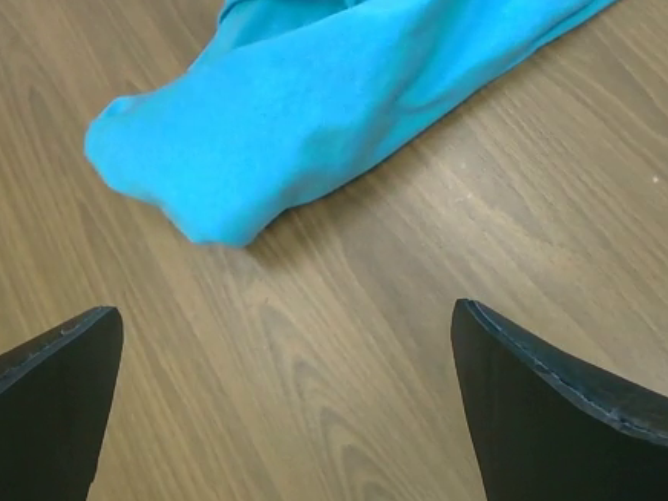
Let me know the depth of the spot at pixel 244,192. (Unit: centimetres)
About 29.2 centimeters
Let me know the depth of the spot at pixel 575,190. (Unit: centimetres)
About 28.6 centimeters
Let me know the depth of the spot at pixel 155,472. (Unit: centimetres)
About 33.3 centimeters
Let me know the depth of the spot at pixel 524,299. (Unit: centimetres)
About 28.4 centimeters
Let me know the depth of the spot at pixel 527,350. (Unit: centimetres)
About 11.0 centimeters
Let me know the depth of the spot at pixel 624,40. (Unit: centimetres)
About 29.2 centimeters
